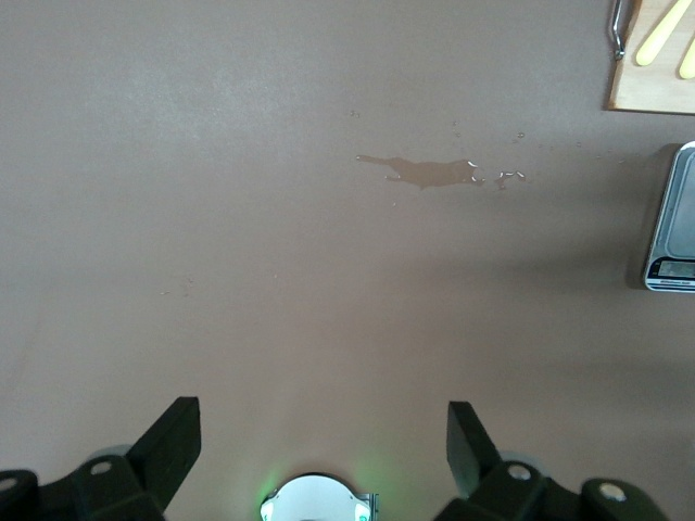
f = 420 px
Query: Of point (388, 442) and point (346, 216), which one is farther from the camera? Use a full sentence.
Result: Depth comparison of point (346, 216) and point (388, 442): the farther is point (388, 442).
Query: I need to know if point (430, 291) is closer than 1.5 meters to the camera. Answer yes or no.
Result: yes
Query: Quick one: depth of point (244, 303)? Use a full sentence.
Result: In camera coordinates, point (244, 303) has a depth of 0.630 meters.
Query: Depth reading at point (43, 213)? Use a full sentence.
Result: Point (43, 213) appears at a camera distance of 0.595 meters.
